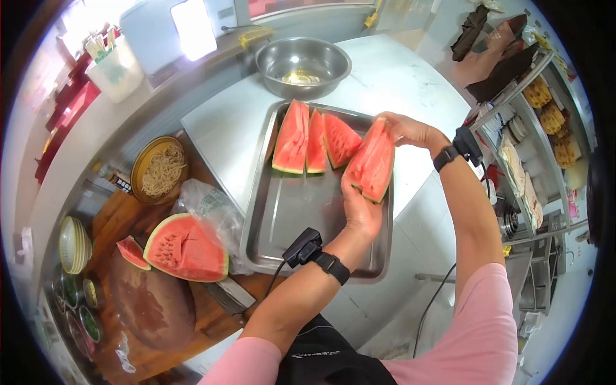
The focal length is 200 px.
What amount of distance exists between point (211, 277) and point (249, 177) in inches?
9.77

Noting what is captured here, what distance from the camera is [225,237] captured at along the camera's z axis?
389 mm

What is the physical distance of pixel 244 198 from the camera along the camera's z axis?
418mm

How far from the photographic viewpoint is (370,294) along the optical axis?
112.7 cm

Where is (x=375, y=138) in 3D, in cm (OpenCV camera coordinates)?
(13.7, -10.9, 33.8)

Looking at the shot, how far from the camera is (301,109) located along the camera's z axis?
1.290 ft

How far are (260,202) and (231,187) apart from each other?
0.294 feet

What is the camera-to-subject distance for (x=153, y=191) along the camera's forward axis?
44.1 centimetres

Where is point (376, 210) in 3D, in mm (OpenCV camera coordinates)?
(135, 23, 338)

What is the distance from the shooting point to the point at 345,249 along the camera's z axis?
28.2 centimetres

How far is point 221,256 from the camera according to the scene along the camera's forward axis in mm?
391

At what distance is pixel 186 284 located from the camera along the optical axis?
1.366ft

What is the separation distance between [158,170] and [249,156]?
26.8 cm

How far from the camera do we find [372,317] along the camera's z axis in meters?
1.077

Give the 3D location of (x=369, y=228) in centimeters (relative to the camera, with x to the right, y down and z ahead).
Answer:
(10.8, 4.9, 30.0)
